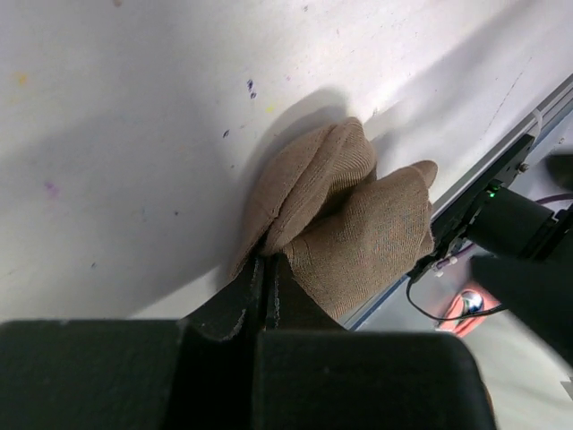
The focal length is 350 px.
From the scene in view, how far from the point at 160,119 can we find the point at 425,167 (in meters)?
0.12

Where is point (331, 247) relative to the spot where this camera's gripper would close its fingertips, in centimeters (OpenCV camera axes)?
(2.6, -0.5, 0.2)

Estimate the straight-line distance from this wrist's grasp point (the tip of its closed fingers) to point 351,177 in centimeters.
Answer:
4.9

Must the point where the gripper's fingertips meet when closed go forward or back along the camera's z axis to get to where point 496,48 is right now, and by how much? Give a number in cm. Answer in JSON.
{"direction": "forward", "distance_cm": 6.4}

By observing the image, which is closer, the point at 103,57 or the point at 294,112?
the point at 103,57

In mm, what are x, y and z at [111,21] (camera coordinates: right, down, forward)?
(-38, -43, 76)

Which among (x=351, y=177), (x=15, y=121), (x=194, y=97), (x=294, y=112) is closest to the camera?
(x=15, y=121)

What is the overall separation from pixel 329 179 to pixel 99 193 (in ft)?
0.27

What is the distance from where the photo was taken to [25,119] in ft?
0.25

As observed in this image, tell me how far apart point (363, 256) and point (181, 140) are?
9.2 cm

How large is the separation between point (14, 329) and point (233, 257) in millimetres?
117

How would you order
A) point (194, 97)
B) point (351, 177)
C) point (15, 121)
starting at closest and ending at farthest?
point (15, 121) → point (194, 97) → point (351, 177)

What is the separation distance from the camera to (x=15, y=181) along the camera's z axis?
0.08 metres

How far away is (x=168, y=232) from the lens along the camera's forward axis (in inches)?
4.68

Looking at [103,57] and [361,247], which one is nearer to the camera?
[103,57]

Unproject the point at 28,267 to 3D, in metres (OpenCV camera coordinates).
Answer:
(-0.069, 0.013, 0.093)

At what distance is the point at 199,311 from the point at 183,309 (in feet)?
0.22

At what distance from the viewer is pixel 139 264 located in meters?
0.12

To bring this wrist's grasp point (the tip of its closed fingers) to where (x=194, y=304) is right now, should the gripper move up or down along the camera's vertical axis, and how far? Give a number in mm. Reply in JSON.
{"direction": "down", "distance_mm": 19}

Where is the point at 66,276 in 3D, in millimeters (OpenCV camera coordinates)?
(-64, 17, 102)

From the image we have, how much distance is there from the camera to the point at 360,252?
0.15 meters

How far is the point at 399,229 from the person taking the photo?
15.6cm

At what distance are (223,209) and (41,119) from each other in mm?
65

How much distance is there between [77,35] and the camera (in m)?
0.07

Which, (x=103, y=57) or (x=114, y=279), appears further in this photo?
(x=114, y=279)

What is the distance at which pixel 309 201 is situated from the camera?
0.14 m

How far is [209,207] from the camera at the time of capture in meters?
0.12
